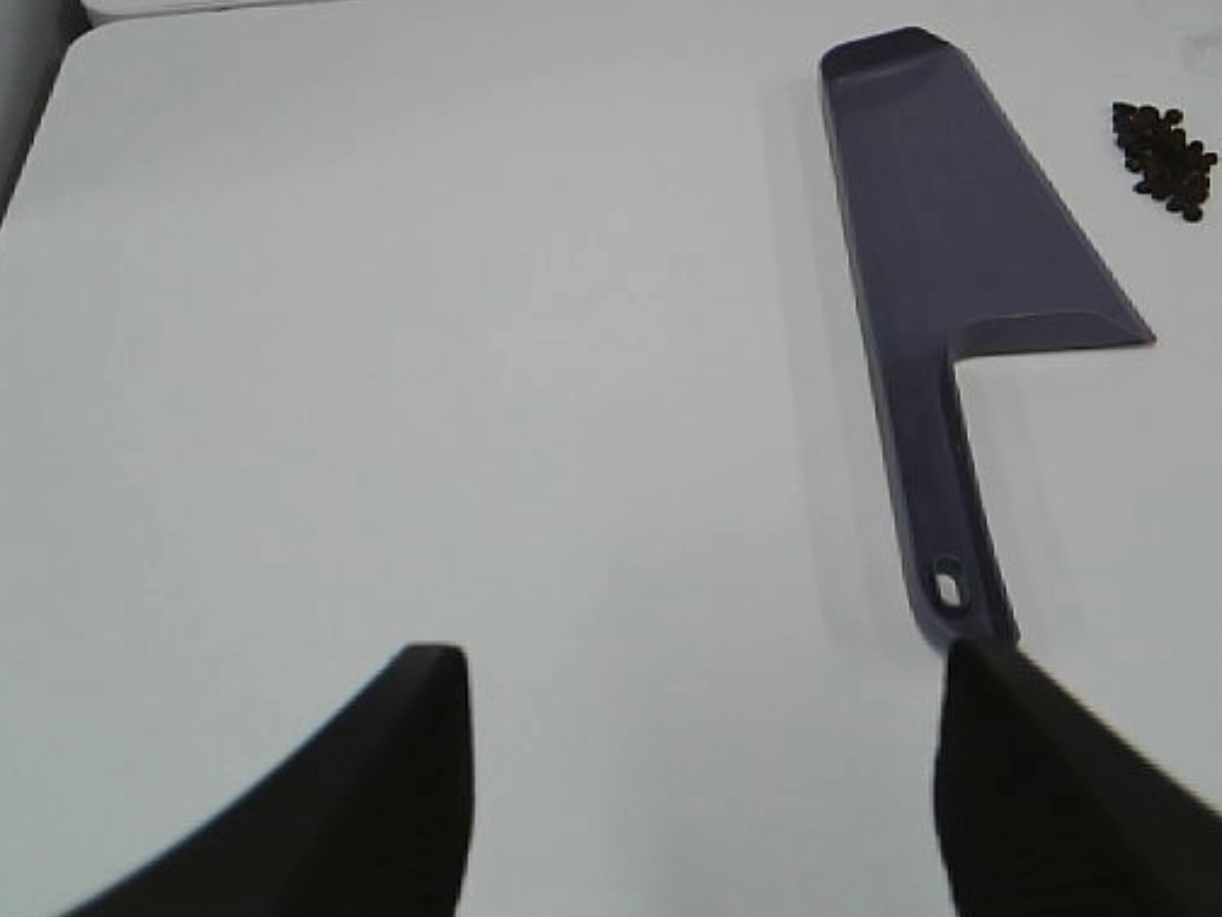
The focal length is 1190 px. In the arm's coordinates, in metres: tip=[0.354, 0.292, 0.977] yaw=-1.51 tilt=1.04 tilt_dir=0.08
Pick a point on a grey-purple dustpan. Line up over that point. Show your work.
Grey-purple dustpan: pixel (961, 224)
Going straight down, the gripper lands: below the image
Offset right in the image: about 0.114 m
Offset up in the image: about 0.343 m
Image right, in the arm's axes = (cos(yaw), sin(yaw)) = (cos(-1.51), sin(-1.51)) = (0.061, -0.998)
Image up, in the arm's axes = (-sin(yaw), cos(yaw)) = (0.998, 0.061)
Move = offset right * image right + offset up * image up = 0.114 * (0.061, -0.998) + 0.343 * (0.998, 0.061) = (0.349, -0.093) m
Goal = tip + move = (0.354, 0.292) + (0.349, -0.093) = (0.703, 0.199) m
Distance to move = sqrt(0.349^2 + (-0.093)^2) = 0.361 m
Already lined up (within 0.02 m)? 0.361 >= 0.02, so no
